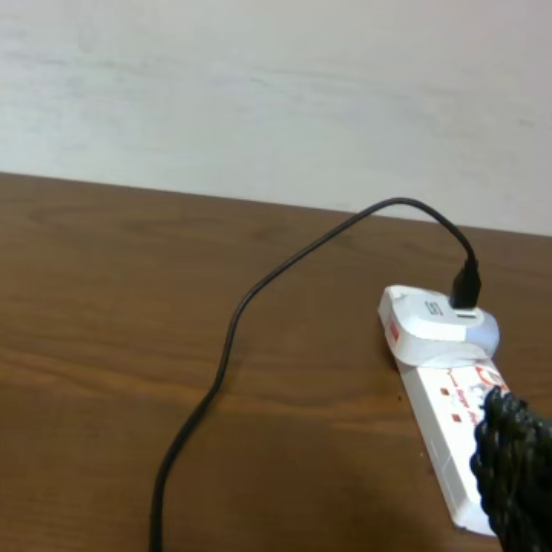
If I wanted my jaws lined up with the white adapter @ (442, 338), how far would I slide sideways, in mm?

144 mm to the right

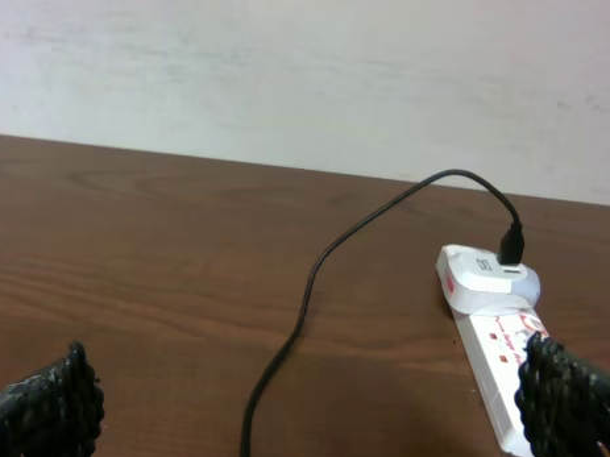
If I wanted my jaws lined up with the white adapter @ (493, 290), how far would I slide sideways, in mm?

146 mm to the right

